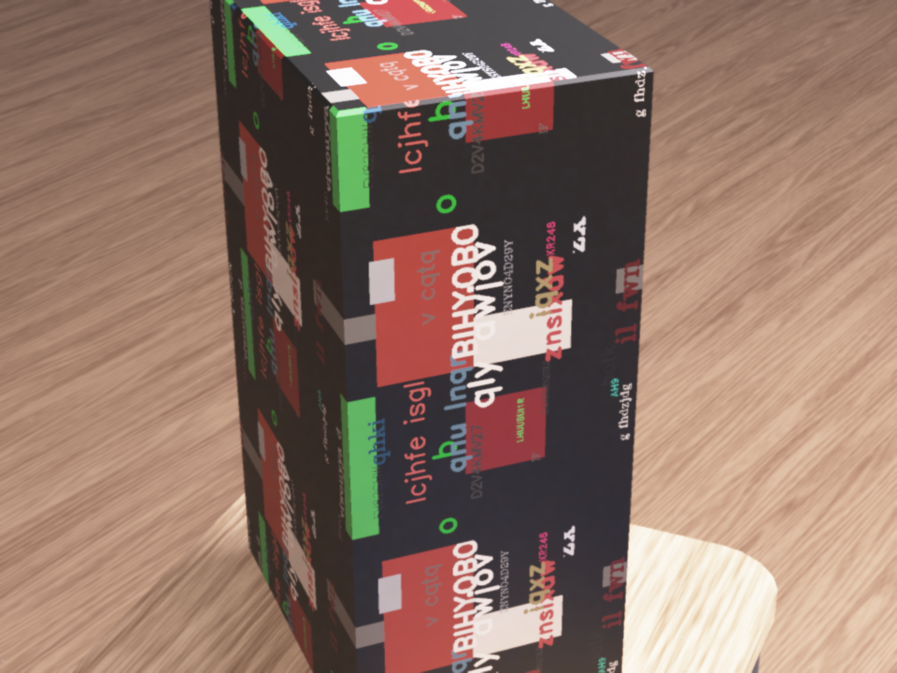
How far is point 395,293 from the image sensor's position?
342mm

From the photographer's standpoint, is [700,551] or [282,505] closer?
[282,505]

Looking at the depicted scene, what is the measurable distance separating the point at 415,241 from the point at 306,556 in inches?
4.02

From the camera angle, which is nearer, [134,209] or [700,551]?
[700,551]

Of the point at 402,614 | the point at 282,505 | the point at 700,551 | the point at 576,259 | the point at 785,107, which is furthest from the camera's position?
the point at 785,107

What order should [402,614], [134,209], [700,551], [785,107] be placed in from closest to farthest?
[402,614]
[700,551]
[134,209]
[785,107]

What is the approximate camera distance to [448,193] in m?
0.336

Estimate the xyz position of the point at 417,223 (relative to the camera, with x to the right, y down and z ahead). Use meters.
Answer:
(-0.006, -0.022, 0.336)

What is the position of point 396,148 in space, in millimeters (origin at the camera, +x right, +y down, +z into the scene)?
(-10, -35, 328)

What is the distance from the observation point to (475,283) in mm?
348

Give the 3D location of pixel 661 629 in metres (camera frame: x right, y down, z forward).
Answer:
(0.054, 0.074, 0.438)

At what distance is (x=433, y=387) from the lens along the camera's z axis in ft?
1.164

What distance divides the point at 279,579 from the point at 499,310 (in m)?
0.122

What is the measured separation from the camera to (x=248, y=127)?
385 mm

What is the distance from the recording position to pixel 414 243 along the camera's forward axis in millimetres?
338

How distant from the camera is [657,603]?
1.470 ft

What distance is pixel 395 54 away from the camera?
34.8cm

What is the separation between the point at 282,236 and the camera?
373mm

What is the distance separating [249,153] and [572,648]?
0.443 ft

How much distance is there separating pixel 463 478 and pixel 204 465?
57.5 centimetres

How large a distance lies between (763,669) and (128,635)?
0.410 metres

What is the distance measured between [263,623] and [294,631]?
12 mm
